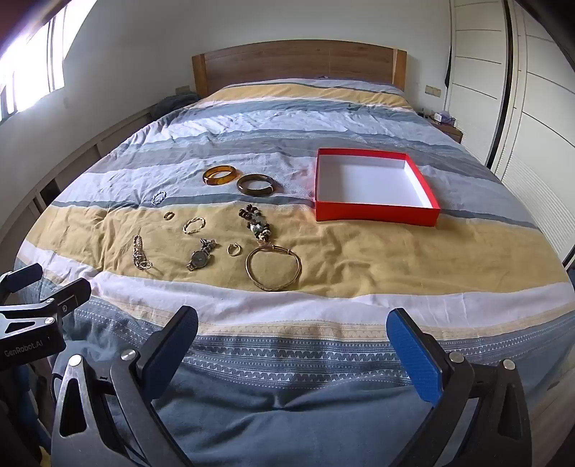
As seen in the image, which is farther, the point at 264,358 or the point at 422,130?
the point at 422,130

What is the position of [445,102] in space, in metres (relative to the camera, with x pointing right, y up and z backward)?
(1.446, 1.346, -1.391)

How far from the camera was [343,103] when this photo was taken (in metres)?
1.073

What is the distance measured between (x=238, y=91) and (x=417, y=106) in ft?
5.157

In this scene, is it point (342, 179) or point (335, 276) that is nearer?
point (335, 276)

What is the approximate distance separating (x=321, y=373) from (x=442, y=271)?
0.216 meters

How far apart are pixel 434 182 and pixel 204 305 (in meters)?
0.508

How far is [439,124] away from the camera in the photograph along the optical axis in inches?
52.20

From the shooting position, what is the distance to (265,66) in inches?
55.36

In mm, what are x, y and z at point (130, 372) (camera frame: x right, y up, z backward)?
(-52, -41, -48)

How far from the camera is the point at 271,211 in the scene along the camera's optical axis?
0.360m

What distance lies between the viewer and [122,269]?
28.1 centimetres

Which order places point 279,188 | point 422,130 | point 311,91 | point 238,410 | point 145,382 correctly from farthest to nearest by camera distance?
point 311,91
point 422,130
point 279,188
point 238,410
point 145,382

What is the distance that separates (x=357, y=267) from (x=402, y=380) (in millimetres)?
153

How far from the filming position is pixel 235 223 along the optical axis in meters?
0.337

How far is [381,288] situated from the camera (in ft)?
0.825

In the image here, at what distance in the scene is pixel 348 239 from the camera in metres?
0.309

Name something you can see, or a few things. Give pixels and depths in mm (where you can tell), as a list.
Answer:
- nightstand (446,129): 1309 mm
- large gold hoop (273,267)
- empty red box (374,186): 405 mm
- watch (202,255): 291 mm
- chain (141,253)
- amber bangle (221,174)
